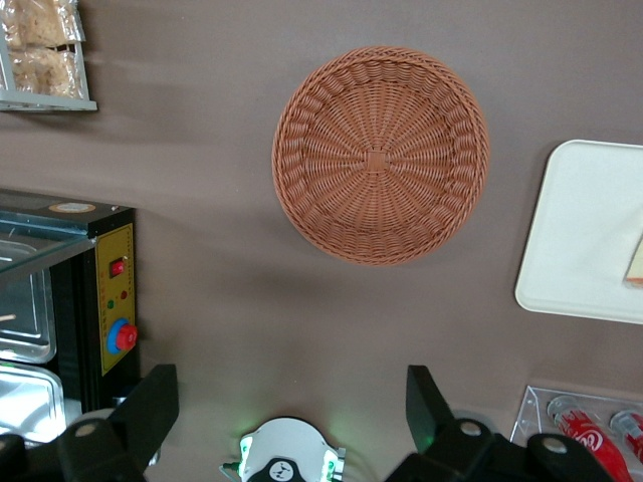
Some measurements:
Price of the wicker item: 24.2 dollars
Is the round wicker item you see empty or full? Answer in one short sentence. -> It is empty.
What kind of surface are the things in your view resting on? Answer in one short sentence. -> They are on a plain, smooth grey-brown surface.
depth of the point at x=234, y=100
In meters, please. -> 0.575 m
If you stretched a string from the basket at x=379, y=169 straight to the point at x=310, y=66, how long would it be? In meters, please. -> 0.175 m
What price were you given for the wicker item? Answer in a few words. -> 24.2 dollars
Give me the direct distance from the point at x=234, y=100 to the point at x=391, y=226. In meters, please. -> 0.299 m
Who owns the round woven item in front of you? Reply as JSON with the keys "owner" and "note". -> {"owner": null, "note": "The photo can't show who owns it."}
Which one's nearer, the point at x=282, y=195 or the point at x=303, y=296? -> the point at x=282, y=195
